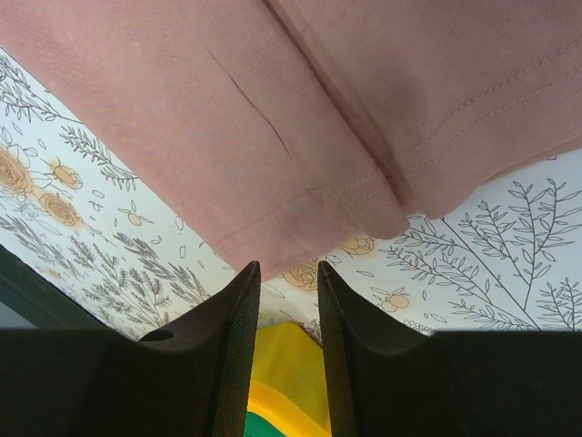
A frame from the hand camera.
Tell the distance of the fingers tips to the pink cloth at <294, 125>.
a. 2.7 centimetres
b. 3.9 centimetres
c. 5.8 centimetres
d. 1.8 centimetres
c
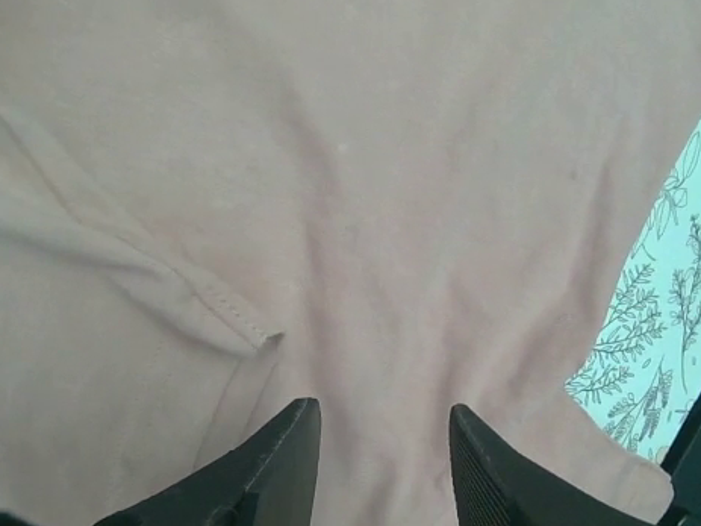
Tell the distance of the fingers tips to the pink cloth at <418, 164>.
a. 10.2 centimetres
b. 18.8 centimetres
a
